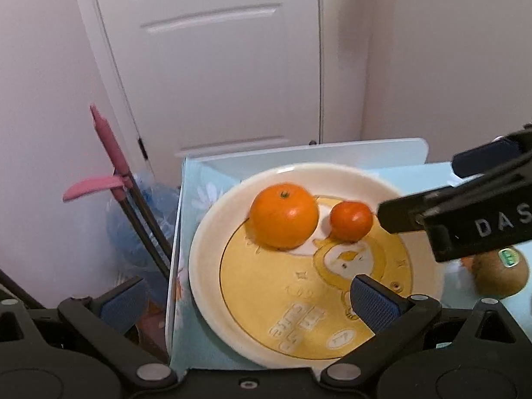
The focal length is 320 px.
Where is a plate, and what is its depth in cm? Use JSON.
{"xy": [280, 309], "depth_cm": 23.7}
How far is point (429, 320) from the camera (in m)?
0.077
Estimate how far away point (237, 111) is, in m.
1.237
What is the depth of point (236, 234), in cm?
28.8
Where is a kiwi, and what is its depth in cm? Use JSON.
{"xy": [501, 272], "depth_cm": 19.8}
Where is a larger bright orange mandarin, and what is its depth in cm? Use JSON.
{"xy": [283, 215], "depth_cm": 25.3}
